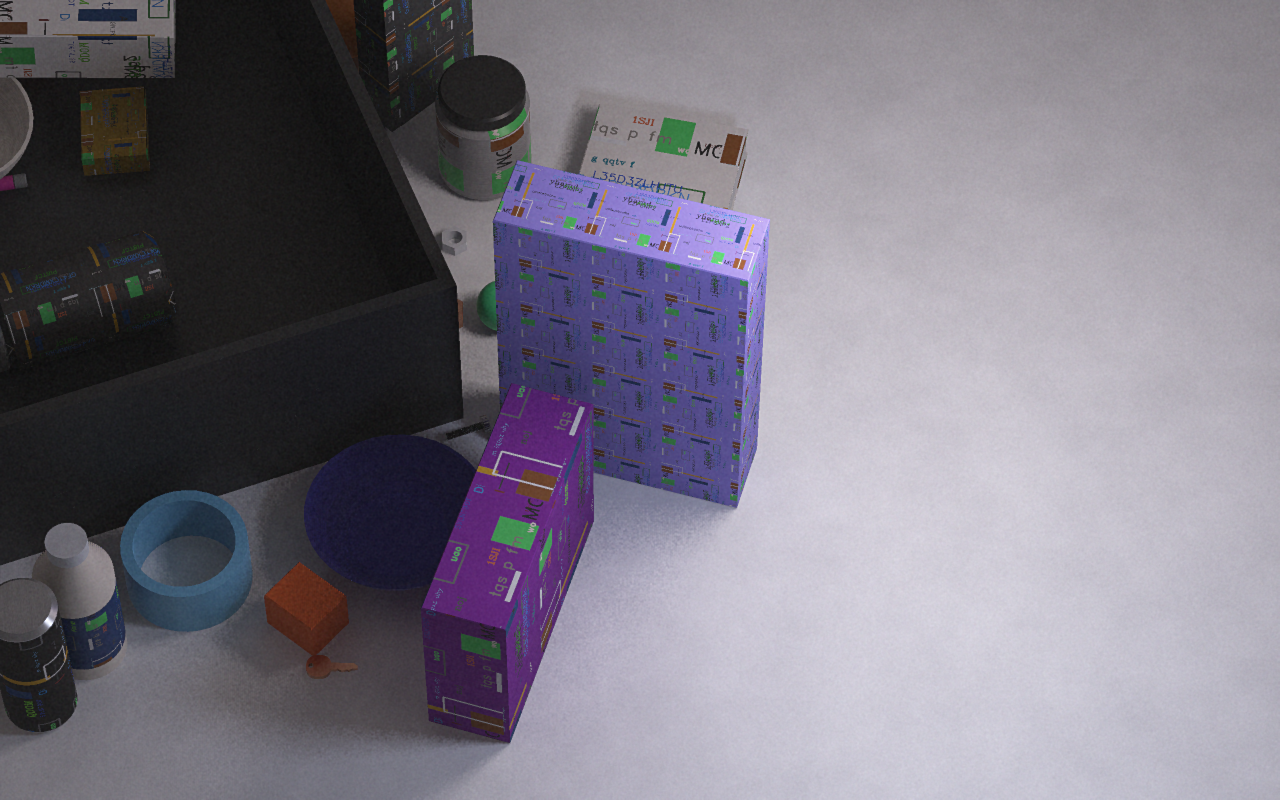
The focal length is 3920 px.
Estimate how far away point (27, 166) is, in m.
3.146
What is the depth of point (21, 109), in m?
3.121
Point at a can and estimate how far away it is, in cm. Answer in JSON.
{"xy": [34, 658], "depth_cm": 276.2}
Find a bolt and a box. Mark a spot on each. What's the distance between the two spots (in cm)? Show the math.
Bolt: at (471, 428), depth ≈ 299.4 cm
Box: at (509, 563), depth ≈ 275.0 cm
Offset across the image ≈ 10.0 cm
Depth offset = 299.4 − 275.0 = 24.4 cm
Total distance = √(offset across the image² + depth offset²) = √(10.0² + 24.4²) = 26.4 cm
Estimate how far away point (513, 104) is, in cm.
305.9
